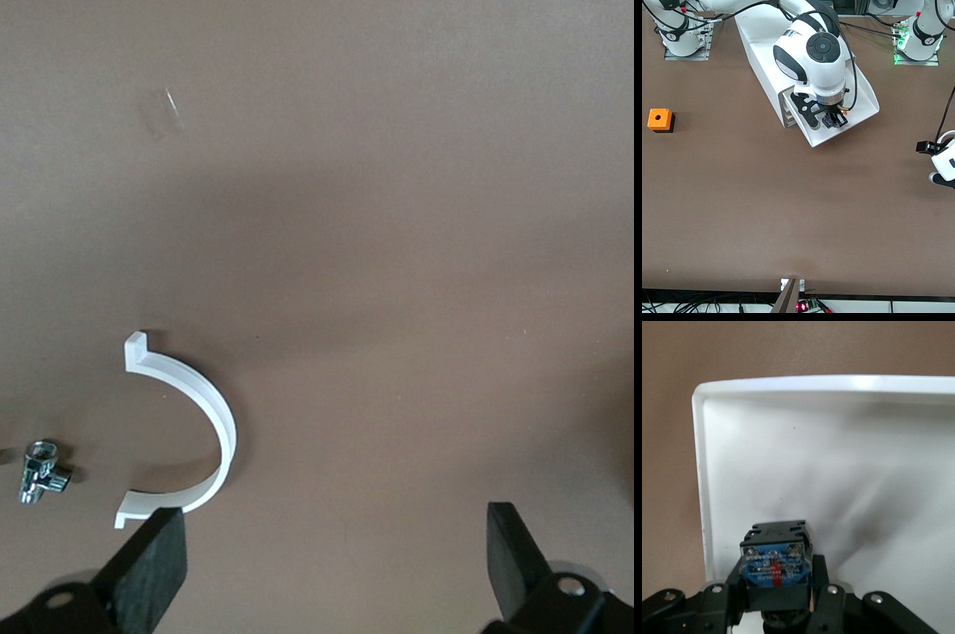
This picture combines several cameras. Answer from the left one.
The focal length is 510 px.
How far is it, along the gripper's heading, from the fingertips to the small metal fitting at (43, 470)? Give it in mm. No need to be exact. 270 mm.
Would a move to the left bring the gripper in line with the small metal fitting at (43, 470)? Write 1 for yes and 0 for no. 1
